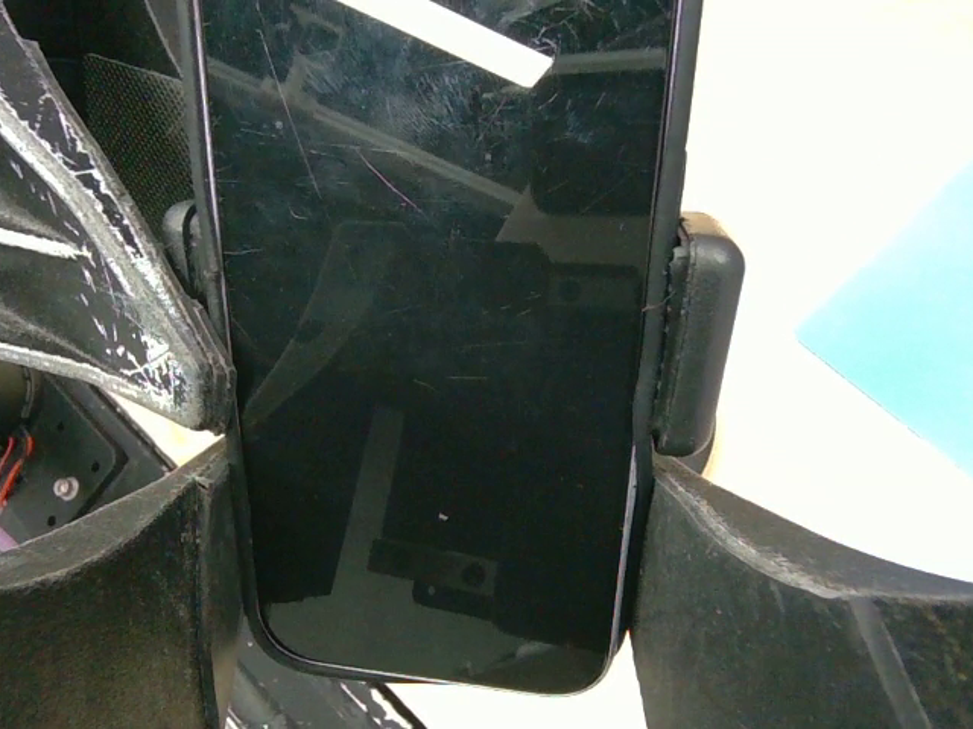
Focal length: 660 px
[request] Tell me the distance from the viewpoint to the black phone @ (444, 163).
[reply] Depth: 9.8 centimetres.
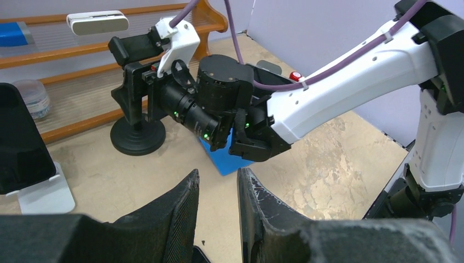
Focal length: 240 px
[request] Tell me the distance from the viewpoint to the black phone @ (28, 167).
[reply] Depth: 33.9 centimetres.
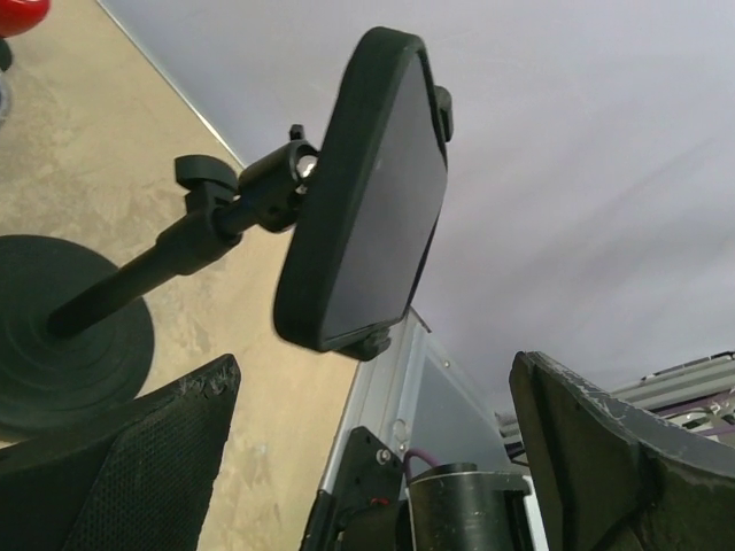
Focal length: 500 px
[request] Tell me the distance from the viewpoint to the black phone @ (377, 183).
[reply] Depth: 10.8 centimetres.
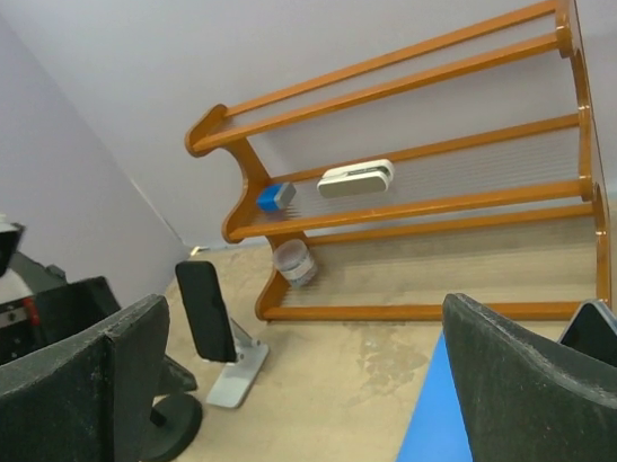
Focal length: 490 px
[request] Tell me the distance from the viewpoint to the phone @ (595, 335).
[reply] Depth: 41.8 centimetres.
